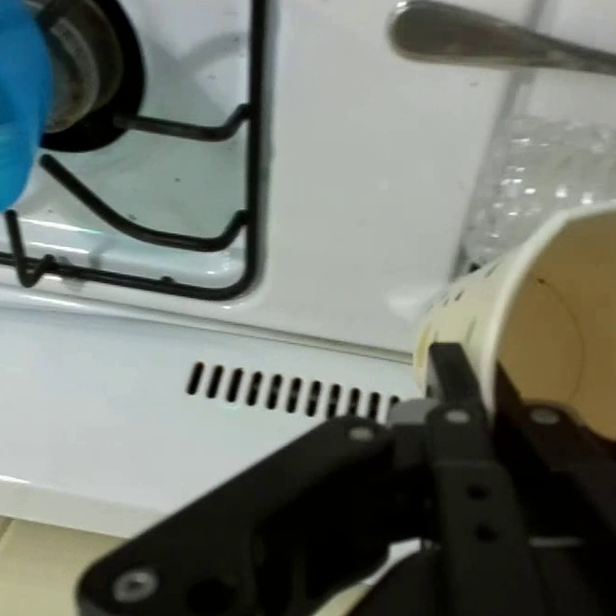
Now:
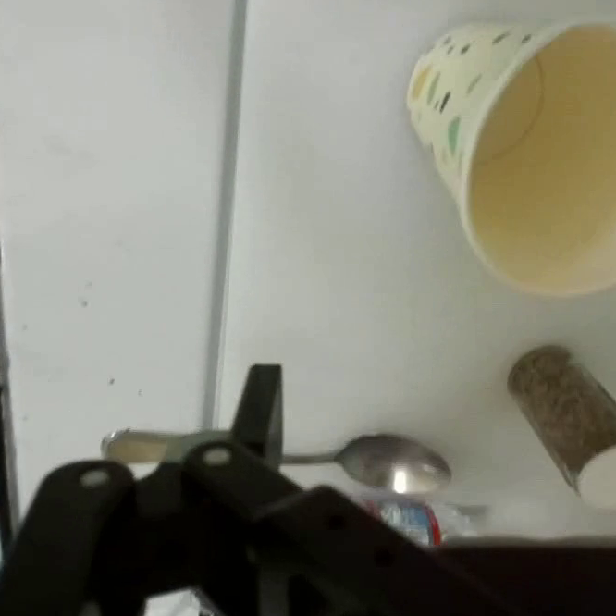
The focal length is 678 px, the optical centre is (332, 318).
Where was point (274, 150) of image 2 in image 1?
out of view
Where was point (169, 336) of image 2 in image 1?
out of view
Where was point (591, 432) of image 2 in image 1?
out of view
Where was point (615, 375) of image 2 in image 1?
out of view
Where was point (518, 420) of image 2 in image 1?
out of view
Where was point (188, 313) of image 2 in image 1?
out of view
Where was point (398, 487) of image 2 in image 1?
out of view
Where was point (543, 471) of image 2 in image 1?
out of view
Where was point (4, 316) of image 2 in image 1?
out of view
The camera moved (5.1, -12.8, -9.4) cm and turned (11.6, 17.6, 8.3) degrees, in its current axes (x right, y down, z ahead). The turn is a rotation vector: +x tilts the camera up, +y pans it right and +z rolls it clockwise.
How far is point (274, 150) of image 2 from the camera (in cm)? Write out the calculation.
Match in image 1: out of view, so can't triangulate
Depth by eye ≈ 30.5 cm
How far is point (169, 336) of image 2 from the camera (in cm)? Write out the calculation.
Match in image 1: out of view, so can't triangulate
Depth by eye ≈ 34.8 cm
